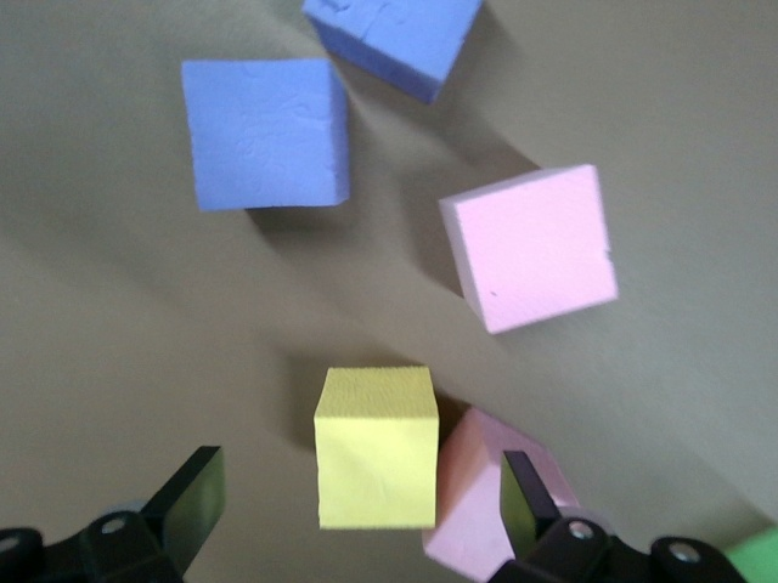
**need width of the yellow block
I need it in cm.**
Probably around 5.9 centimetres.

**I need the length of the yellow block. I need it in cm.**
Around 8.5 centimetres, longest side.

**Estimate how far from the lens the yellow block is. I need it in cm.**
The yellow block sits about 22.7 centimetres away.

